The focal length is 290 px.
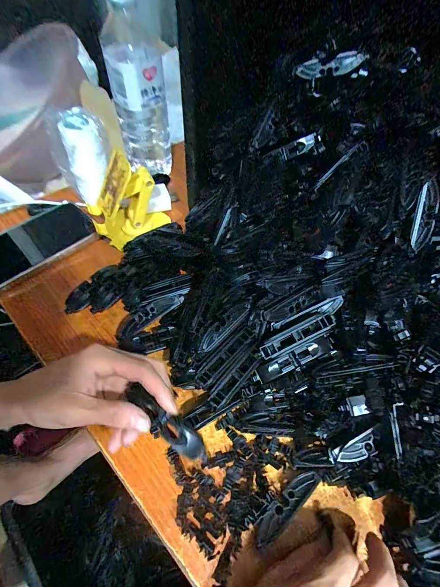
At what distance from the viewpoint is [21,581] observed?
0.400 m

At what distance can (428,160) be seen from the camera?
0.329m

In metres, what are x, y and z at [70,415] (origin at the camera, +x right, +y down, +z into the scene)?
(-0.106, 0.087, 0.199)

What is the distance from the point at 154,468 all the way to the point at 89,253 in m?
0.283

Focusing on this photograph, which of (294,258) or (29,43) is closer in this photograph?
(294,258)

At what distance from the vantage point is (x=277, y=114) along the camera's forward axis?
0.389 meters

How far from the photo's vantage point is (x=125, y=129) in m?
0.459

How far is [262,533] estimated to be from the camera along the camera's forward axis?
0.688 feet

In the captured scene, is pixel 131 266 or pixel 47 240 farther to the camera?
pixel 47 240

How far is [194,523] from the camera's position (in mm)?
220

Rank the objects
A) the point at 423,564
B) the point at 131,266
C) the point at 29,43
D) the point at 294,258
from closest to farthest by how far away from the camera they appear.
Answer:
the point at 423,564 < the point at 294,258 < the point at 131,266 < the point at 29,43

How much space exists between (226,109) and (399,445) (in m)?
0.386

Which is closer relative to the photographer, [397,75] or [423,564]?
[423,564]

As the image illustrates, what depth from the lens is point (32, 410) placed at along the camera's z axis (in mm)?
200

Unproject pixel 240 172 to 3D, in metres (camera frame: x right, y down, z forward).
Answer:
(0.026, -0.147, 0.386)

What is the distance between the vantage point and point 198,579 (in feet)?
0.655

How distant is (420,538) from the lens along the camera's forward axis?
19.8cm

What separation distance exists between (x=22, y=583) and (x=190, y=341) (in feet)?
1.604

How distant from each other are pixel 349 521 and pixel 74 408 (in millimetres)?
244

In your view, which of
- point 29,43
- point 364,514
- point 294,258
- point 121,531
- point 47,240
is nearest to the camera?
point 364,514

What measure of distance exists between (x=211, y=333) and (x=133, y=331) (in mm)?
90

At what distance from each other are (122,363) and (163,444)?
10.0cm

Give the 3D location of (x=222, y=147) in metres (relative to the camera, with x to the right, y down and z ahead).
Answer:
(0.003, -0.173, 0.379)
